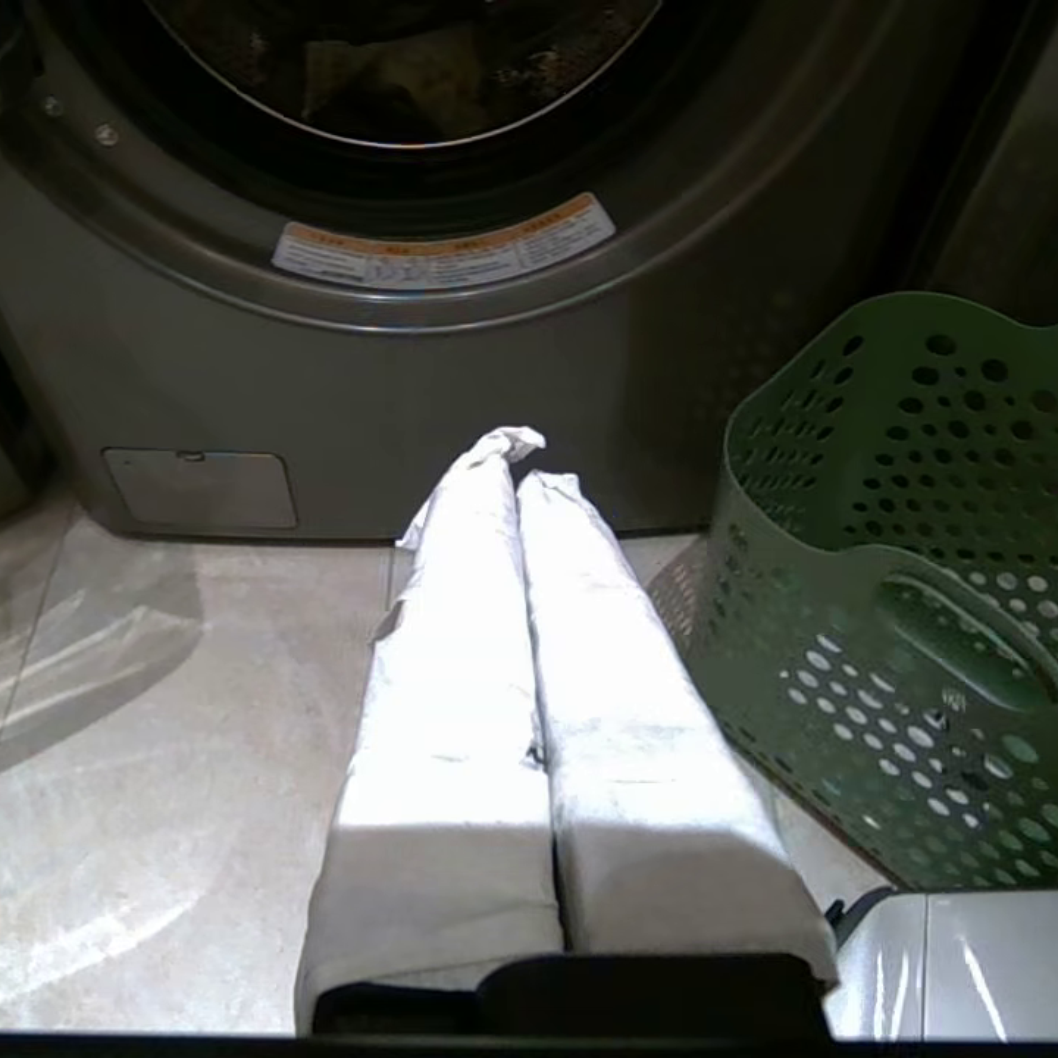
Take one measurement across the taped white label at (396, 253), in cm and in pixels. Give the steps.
True span ~ 24.1 cm
Endpoints: (277, 266), (615, 230)
Span in the image = sqrt((615 - 277)**2 + (266 - 230)**2) = 340 px
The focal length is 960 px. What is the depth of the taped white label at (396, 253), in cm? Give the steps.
Distance = focal length * true span / span in the image = 960 * 24.1 / 340 = 68.0 cm
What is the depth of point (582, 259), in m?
0.680
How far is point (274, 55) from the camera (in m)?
0.684
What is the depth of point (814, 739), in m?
0.688
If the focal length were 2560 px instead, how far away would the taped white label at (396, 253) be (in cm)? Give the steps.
Distance = focal length * true span / span in the image = 2560 * 24.1 / 340 = 181.5 cm
